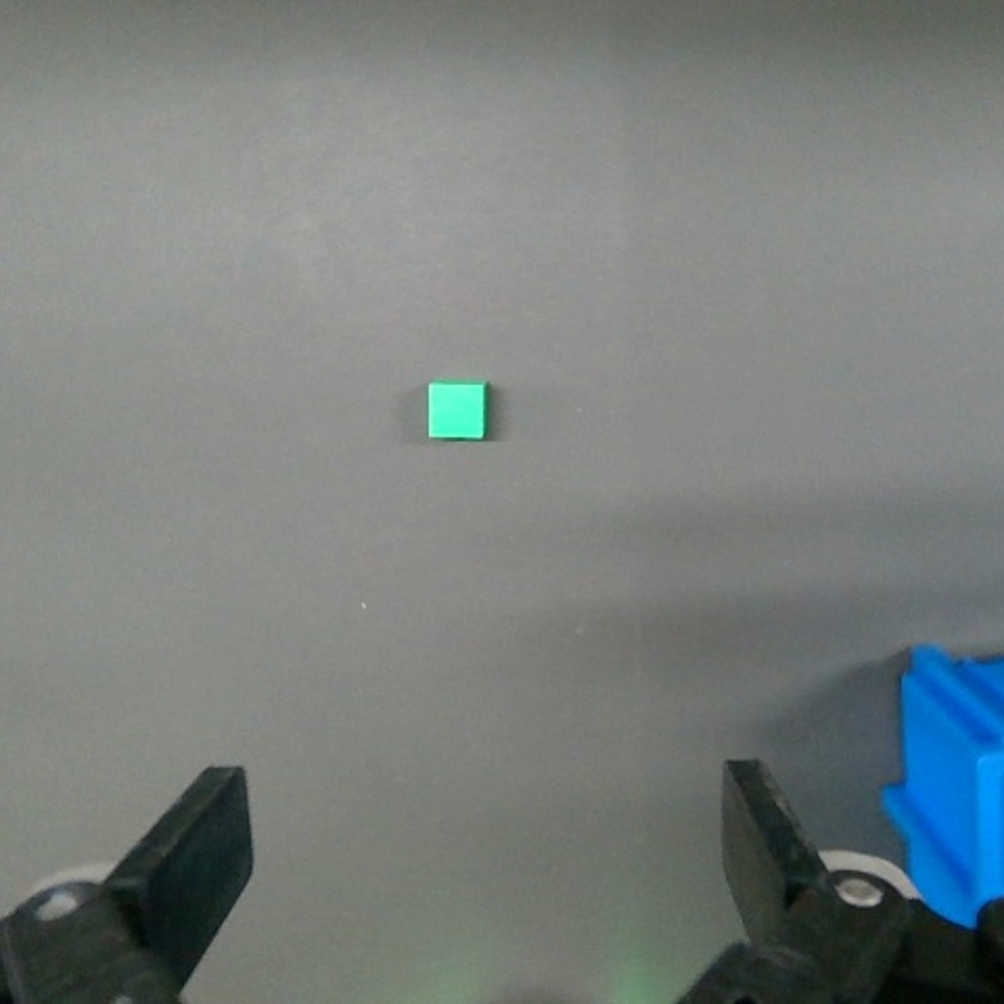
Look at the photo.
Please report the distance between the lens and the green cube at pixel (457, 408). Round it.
About 53 centimeters
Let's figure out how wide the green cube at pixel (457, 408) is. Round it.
About 4 centimeters
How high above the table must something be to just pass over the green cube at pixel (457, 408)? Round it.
About 3 centimeters
